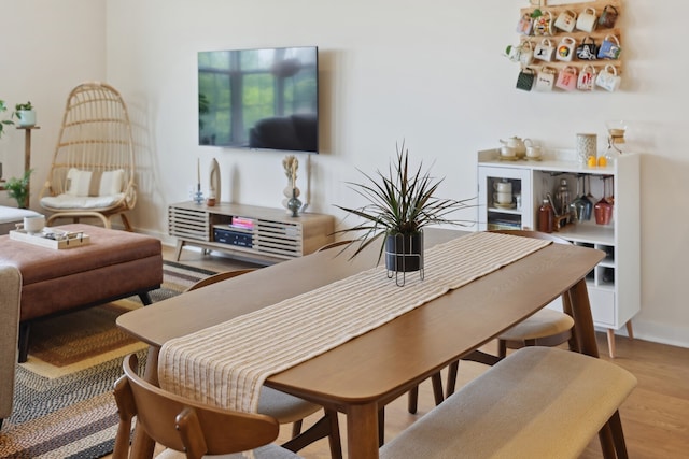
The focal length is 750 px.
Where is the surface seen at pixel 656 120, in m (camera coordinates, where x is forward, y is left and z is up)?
(3.71, -1.54, 0.54)

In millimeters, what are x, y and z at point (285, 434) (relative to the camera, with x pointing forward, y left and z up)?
(2836, 222, -778)

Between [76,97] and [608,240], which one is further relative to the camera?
[76,97]

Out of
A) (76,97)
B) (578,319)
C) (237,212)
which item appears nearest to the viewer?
(578,319)

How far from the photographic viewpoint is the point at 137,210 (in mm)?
6551

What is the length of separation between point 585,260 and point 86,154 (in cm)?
518

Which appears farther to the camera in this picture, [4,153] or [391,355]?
[4,153]

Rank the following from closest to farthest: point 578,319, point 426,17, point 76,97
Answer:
point 578,319 → point 426,17 → point 76,97

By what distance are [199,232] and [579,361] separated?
3.67m

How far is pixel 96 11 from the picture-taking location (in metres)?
6.51

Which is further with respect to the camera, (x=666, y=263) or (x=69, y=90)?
(x=69, y=90)

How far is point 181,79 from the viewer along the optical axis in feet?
19.6

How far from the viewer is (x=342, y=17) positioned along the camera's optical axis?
15.9 feet

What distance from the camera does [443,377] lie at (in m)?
3.41

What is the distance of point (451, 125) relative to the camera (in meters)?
4.44

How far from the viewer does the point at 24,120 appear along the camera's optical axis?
5793 mm

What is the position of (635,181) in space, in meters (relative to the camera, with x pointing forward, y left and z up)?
(3.72, -1.45, 0.24)

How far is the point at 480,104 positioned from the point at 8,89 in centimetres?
390

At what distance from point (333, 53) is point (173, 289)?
6.10ft

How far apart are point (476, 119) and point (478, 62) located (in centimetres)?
32

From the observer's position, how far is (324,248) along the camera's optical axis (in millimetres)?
2738

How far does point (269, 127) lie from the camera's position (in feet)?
17.3

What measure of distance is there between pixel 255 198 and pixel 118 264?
170 centimetres
